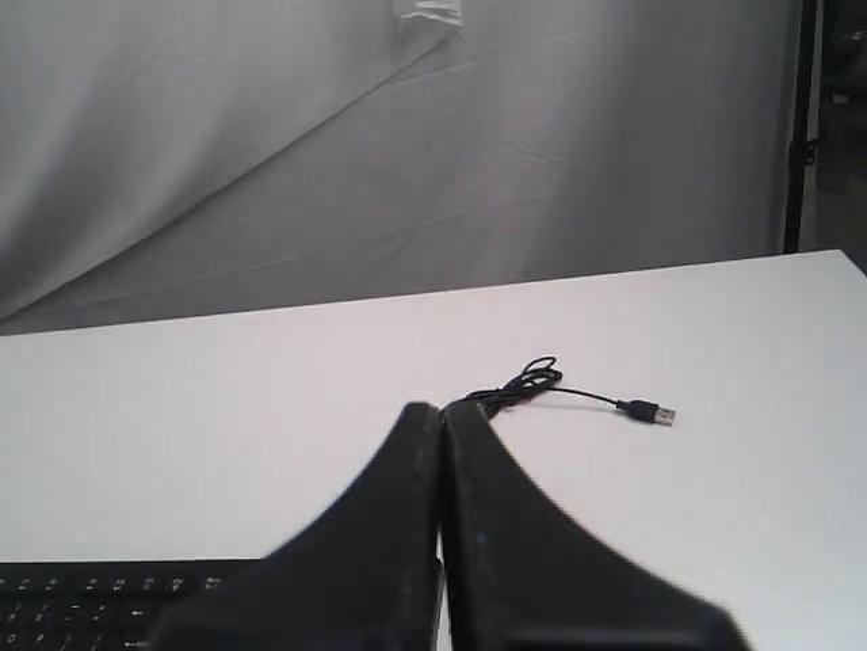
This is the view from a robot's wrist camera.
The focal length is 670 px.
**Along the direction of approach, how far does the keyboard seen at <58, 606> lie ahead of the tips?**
21.2 cm

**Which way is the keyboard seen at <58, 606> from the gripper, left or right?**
left

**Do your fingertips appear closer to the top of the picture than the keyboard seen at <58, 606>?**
yes

